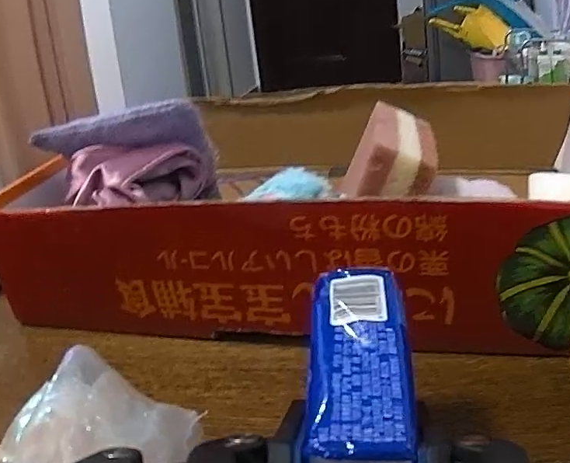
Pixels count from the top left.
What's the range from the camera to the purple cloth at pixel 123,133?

Around 28.8 cm

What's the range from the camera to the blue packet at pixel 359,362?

Around 12.4 cm

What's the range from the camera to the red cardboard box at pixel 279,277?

Around 23.0 cm

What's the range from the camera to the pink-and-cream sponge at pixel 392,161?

Around 23.7 cm

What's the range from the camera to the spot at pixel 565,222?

Around 18.3 cm

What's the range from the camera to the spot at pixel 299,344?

Around 24.8 cm

